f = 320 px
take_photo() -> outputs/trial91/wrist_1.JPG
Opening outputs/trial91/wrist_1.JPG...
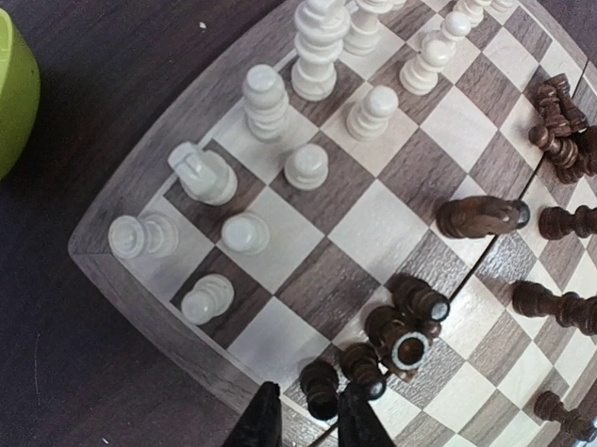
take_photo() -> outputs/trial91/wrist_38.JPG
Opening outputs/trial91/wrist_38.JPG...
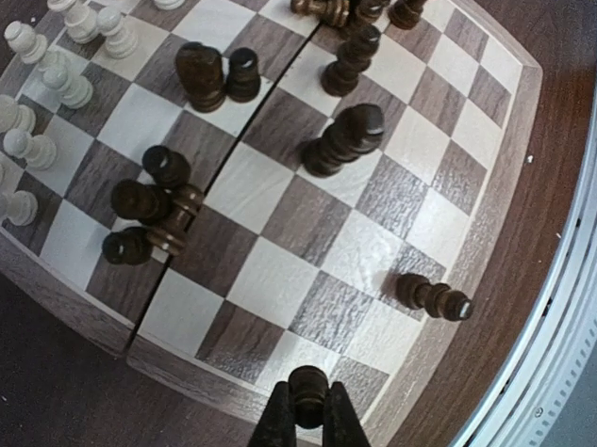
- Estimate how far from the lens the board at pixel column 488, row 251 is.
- 153 mm
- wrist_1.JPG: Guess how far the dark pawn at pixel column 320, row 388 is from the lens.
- 103 mm
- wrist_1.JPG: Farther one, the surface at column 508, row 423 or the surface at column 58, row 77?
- The surface at column 58, row 77
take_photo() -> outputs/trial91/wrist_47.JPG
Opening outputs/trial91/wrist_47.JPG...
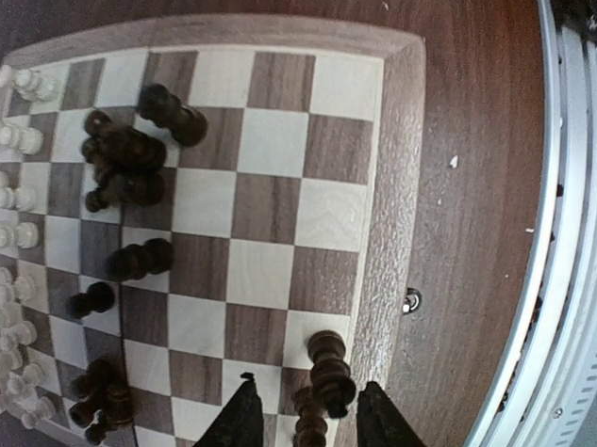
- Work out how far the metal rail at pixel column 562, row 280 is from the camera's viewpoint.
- 163 mm
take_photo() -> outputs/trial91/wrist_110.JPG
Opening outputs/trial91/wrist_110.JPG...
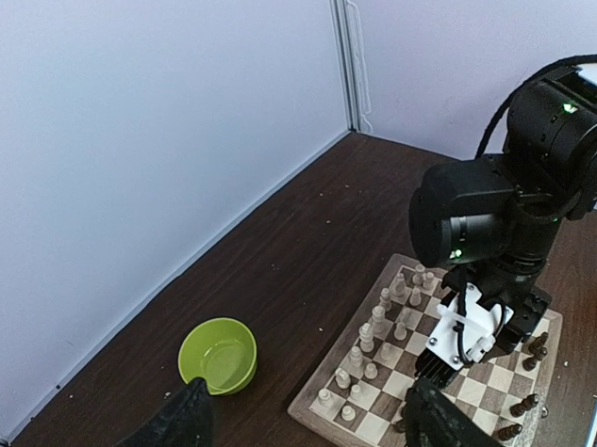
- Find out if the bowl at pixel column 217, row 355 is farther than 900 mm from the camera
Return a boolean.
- False
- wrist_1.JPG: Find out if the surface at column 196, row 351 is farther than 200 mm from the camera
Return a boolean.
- False
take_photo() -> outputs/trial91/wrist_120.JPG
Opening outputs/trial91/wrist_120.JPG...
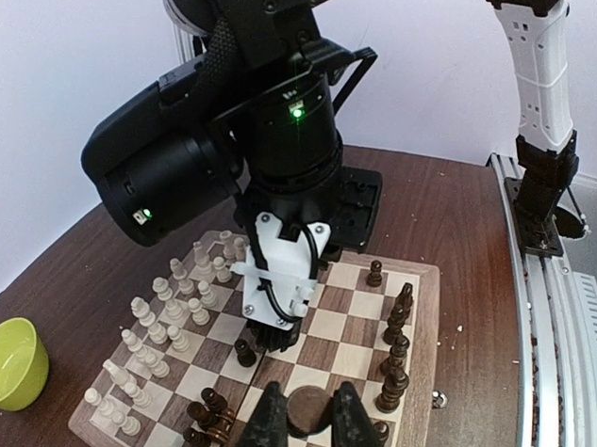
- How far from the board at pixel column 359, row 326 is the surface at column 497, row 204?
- 336 mm
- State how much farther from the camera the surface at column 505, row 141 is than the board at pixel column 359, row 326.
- 286 mm
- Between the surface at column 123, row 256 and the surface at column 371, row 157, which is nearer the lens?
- The surface at column 123, row 256
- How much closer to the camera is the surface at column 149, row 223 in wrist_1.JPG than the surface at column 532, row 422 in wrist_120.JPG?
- 82 mm
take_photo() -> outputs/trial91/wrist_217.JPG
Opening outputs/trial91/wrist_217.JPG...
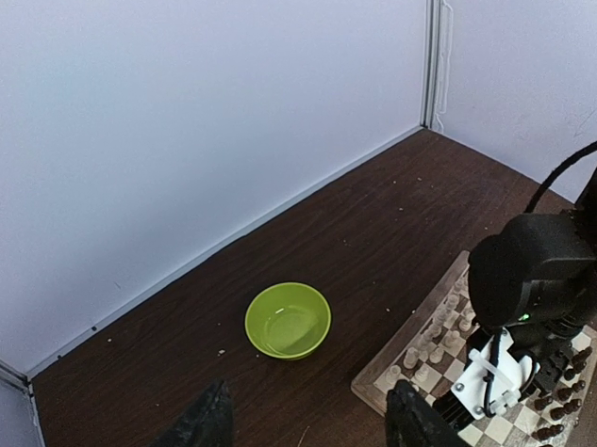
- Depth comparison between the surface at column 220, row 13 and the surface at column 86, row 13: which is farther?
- The surface at column 220, row 13
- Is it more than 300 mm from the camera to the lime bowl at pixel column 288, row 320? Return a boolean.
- True
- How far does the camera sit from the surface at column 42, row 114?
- 302 mm
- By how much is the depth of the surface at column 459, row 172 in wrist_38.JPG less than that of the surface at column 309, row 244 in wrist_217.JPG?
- 411 mm
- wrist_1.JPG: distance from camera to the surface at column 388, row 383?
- 120 mm
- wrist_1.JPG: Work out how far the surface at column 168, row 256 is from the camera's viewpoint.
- 120 mm
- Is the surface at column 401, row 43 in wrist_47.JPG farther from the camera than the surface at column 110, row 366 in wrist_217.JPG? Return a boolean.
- False
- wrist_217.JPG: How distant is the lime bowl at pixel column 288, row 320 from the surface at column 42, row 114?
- 443 mm
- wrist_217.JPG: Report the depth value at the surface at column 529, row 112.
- 593 mm
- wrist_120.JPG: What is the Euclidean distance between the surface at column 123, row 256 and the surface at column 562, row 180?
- 615 mm
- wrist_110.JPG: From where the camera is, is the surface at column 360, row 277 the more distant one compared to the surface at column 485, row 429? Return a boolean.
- True
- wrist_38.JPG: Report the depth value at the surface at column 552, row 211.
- 196 mm
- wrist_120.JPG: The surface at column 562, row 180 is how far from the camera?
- 313 mm
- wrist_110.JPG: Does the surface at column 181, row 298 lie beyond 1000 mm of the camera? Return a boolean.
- False
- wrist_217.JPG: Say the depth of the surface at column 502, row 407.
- 173 mm
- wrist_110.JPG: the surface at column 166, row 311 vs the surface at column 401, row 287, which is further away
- The surface at column 166, row 311
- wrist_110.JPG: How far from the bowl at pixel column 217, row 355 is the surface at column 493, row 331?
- 361 mm
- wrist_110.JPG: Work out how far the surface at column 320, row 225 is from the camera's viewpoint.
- 600 mm
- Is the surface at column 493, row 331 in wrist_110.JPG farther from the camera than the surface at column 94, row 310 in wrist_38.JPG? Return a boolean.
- True
